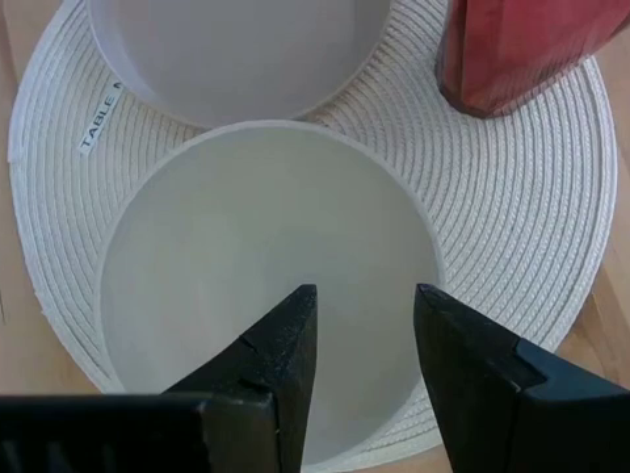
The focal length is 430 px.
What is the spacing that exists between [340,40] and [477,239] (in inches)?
5.81

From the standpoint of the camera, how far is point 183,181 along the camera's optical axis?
0.204 metres

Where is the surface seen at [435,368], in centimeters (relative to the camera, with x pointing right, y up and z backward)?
(2.7, -2.9, -9.3)

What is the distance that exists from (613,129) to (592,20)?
123 mm

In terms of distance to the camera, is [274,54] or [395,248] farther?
[274,54]

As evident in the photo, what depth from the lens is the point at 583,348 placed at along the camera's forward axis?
0.235 meters

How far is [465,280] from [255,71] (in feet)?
0.588

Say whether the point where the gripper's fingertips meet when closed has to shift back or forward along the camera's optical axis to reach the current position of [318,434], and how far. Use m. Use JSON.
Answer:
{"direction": "forward", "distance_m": 0.079}

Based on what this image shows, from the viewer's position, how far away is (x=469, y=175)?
0.251 meters

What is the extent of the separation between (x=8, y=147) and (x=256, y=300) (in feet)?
0.616

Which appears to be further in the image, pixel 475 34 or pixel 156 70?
pixel 156 70

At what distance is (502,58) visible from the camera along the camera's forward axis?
18.1cm

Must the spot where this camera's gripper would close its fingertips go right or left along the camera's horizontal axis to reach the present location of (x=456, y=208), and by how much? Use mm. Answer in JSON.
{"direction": "right", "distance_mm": 67}

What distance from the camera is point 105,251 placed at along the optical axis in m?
0.192

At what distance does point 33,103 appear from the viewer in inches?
11.07

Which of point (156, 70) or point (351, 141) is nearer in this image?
point (351, 141)

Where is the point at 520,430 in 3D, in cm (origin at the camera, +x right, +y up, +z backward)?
(3.0, -2.8, -6.0)

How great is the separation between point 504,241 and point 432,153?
6.7 centimetres

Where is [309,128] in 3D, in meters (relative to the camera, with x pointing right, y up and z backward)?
(-0.002, 0.047, -0.189)

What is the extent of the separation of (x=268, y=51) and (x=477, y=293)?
19.4 cm

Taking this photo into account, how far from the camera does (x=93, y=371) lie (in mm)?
256

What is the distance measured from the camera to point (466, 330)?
0.079 metres

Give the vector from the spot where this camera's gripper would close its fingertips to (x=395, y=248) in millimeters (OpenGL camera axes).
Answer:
(21, 13, -90)

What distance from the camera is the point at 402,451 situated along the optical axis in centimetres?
23.6

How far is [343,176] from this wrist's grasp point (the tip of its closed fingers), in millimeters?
105
